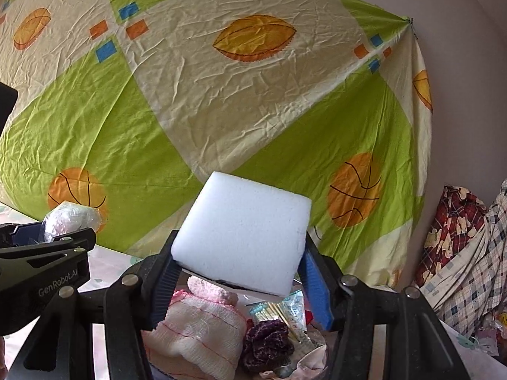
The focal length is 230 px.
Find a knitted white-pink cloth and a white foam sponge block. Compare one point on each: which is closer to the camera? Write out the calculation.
Knitted white-pink cloth: at (197, 343), depth ≈ 16.3 cm
White foam sponge block: at (242, 232), depth ≈ 10.2 cm
Comparison: 10.2 < 16.3
Answer: white foam sponge block
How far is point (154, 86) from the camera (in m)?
0.358
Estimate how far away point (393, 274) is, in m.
0.428
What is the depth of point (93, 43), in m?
0.332
